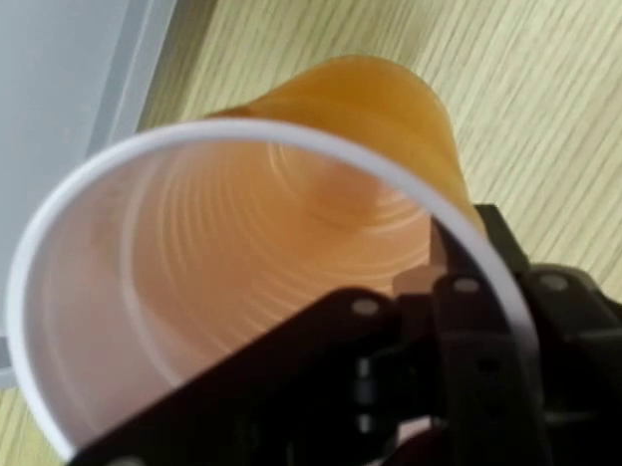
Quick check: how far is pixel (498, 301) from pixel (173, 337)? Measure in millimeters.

87

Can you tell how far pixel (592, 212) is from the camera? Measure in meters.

0.295

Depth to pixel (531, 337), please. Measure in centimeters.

11.8

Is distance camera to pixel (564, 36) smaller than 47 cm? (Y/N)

Y

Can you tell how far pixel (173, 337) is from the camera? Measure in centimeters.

17.9

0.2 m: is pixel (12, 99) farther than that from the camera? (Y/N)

Y

